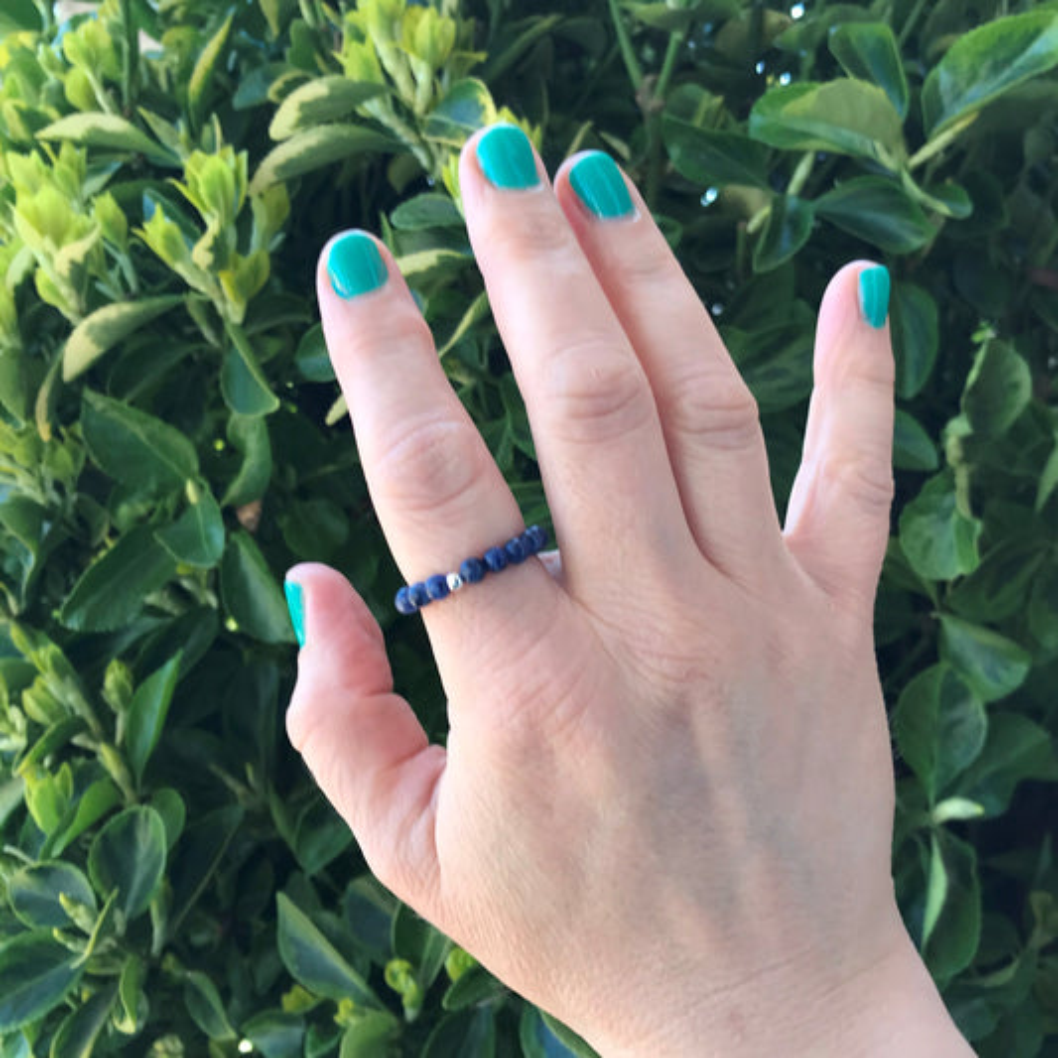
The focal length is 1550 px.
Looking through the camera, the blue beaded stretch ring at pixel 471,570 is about 23.3 cm away.
